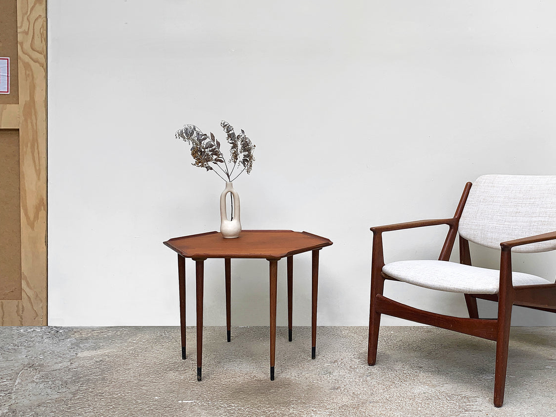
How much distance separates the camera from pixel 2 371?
225cm

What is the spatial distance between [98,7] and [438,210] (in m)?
2.22

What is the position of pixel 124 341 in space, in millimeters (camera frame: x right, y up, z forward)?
(-804, -700, 2652)

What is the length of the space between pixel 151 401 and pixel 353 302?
1.33 metres

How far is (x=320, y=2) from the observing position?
2800 millimetres

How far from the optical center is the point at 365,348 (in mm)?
2539

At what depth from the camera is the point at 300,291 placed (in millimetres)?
2875

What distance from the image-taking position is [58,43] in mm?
2837

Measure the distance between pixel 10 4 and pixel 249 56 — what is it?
133cm

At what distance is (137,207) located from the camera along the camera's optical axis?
2.88 metres

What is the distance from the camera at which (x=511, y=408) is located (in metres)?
1.87

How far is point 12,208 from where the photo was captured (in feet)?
9.41

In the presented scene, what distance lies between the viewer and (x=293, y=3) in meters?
2.80

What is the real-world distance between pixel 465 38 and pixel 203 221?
5.92 ft

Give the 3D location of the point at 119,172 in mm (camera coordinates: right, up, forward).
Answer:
(-895, 203, 2872)

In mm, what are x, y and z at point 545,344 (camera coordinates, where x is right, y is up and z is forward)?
(1402, -713, 2558)

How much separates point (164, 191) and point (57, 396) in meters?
1.24

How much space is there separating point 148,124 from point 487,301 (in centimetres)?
222
